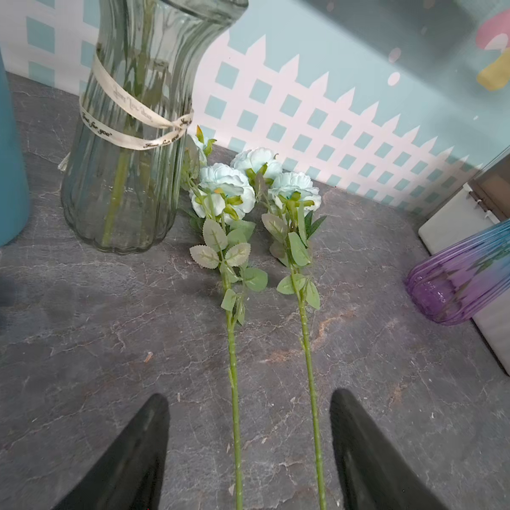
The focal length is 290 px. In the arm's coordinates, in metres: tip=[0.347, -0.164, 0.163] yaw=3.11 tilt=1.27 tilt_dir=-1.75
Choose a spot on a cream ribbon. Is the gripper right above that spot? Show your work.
Cream ribbon: pixel (126, 101)
Spot straight below the gripper: (151, 476)
Gap right in the image: about -0.083 m
Gap up in the image: about 0.154 m
Image right, in the arm's axes = (cos(yaw), sin(yaw)) = (cos(3.11), sin(3.11)) = (-1.000, 0.032)
Image up, in the arm's axes = (-sin(yaw), cos(yaw)) = (-0.032, -1.000)
Move = gap right * image right + gap up * image up = -0.083 * (-1.000, 0.032) + 0.154 * (-0.032, -1.000) = (0.078, -0.157) m
Target = tip + move = (0.347, -0.164) + (0.078, -0.157) = (0.425, -0.321) m
Distance to move = sqrt(0.078^2 + (-0.157)^2) = 0.175 m
Lined up (within 0.02 m)? 0.175 >= 0.02, so no
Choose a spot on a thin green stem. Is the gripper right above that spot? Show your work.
Thin green stem: pixel (299, 294)
Spot straight below the gripper: (151, 476)
Gap right in the image: about 0.116 m
Gap up in the image: about 0.149 m
Image right, in the arm's axes = (cos(yaw), sin(yaw)) = (cos(3.11), sin(3.11)) = (-1.000, 0.032)
Image up, in the arm's axes = (-sin(yaw), cos(yaw)) = (-0.032, -1.000)
Move = gap right * image right + gap up * image up = 0.116 * (-1.000, 0.032) + 0.149 * (-0.032, -1.000) = (-0.121, -0.145) m
Target = tip + move = (0.347, -0.164) + (-0.121, -0.145) = (0.226, -0.309) m
Distance to move = sqrt((-0.121)^2 + (-0.145)^2) = 0.189 m
Lined up (within 0.02 m)? 0.189 >= 0.02, so no
